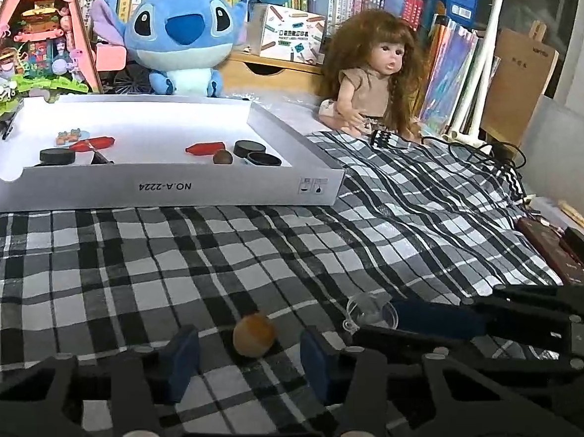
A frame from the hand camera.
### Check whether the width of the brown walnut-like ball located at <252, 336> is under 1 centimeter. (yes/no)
No.

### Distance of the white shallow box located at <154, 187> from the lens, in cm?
25.1

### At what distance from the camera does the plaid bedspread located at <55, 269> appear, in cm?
18.9

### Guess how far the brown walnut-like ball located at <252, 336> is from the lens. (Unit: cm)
16.6

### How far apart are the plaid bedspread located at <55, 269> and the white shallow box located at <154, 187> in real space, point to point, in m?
0.093

